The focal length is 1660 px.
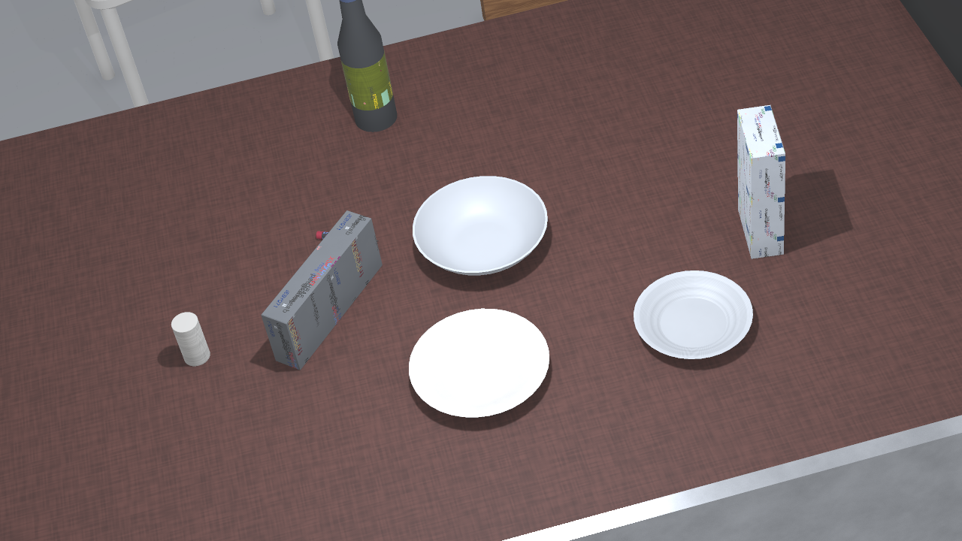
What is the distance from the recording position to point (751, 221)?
6.613ft

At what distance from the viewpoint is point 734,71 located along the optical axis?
7.580 ft

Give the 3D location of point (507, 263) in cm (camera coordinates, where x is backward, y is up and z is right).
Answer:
(-209.6, 0.9, 3.4)

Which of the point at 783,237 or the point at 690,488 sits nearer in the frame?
the point at 690,488

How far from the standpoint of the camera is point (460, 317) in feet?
6.654

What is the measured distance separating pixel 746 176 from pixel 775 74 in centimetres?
34.7

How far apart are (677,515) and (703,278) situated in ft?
1.589

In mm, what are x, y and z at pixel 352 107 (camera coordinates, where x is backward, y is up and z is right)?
(-2306, 227, -179)

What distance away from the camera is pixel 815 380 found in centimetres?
192.2

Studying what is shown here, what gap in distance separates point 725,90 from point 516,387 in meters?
0.584

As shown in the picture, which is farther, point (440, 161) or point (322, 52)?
point (322, 52)

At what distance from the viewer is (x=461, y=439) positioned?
192.5cm

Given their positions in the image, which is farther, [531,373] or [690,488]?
[531,373]

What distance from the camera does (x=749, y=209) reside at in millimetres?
2014

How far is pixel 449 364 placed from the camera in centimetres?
199.9

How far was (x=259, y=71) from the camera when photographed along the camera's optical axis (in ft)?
11.599

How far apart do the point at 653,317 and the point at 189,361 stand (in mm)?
572

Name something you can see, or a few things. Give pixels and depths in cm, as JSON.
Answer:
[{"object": "cylinder", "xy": [190, 339], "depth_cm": 201.7}, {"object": "bowl", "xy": [479, 225], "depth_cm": 215.6}]
